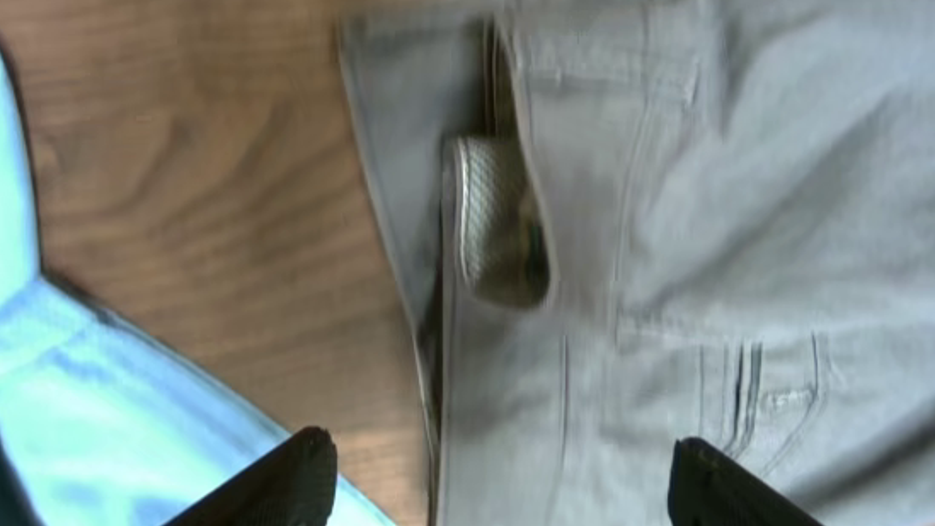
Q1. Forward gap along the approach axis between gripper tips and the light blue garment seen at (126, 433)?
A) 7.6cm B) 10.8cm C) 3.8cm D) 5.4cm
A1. A

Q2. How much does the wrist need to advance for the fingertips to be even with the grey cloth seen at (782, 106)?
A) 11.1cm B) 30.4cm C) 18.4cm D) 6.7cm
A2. A

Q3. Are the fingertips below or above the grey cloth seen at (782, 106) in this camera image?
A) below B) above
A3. A

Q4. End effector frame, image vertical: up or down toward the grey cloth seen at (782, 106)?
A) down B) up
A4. B

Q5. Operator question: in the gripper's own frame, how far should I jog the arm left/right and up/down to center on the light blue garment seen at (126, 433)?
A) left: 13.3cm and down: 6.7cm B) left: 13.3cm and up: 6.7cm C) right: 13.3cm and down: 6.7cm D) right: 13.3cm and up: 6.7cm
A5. A

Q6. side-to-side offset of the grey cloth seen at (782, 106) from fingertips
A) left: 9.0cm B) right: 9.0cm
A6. B

